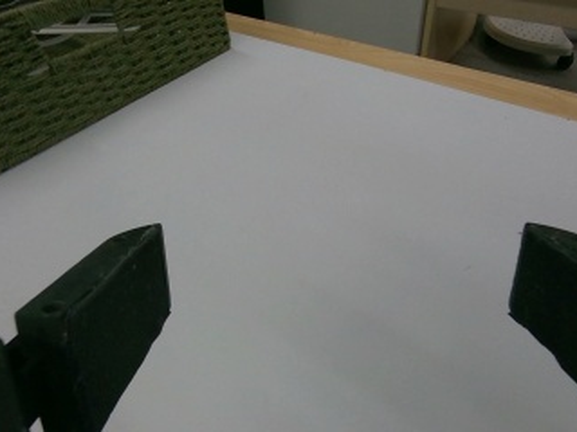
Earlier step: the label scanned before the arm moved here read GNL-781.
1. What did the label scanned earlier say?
GNL-781
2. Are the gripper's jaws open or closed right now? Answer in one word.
Open
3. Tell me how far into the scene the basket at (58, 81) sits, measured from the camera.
391 millimeters
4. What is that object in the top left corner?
A green woven basket
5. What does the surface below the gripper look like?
It is a plain, smooth white tabletop with a light wooden edge.
